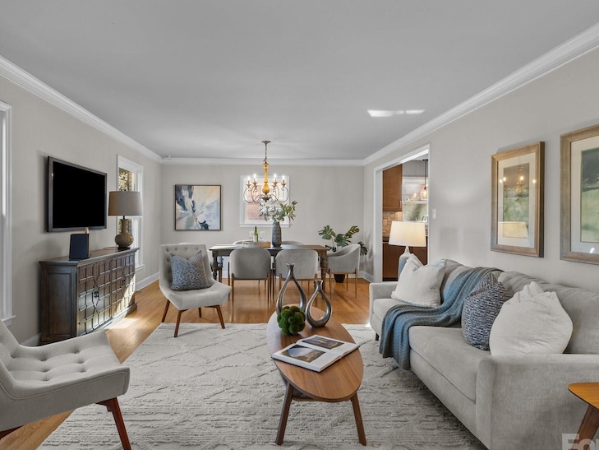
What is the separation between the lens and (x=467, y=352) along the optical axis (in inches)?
93.3

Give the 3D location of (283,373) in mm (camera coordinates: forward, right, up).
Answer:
(2070, -91, -785)

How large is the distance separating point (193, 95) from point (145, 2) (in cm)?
166

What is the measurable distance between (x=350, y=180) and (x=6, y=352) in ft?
22.0

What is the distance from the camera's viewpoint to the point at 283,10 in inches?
89.9

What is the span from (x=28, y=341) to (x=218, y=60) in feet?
9.63

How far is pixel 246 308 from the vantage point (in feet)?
17.2

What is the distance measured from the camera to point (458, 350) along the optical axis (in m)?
2.41

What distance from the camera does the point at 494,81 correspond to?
11.4ft

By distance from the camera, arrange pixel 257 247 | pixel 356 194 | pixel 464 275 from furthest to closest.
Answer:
pixel 356 194 → pixel 257 247 → pixel 464 275

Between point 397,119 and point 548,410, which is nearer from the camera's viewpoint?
point 548,410

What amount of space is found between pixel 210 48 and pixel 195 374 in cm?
243

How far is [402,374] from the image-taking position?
3.14 meters

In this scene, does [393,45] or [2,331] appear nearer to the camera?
[2,331]

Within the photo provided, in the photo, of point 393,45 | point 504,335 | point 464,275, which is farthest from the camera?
point 464,275

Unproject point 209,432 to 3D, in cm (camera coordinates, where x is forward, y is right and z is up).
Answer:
(221, -52, -118)

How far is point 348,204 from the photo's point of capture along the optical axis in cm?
803

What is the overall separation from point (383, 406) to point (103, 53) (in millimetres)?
3156

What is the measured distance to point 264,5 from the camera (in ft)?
7.30

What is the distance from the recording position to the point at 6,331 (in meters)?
2.17

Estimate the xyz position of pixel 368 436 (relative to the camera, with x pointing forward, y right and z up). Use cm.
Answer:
(223, 38, -119)

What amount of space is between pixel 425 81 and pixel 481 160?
1.00 metres

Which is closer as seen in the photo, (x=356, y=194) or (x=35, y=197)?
(x=35, y=197)
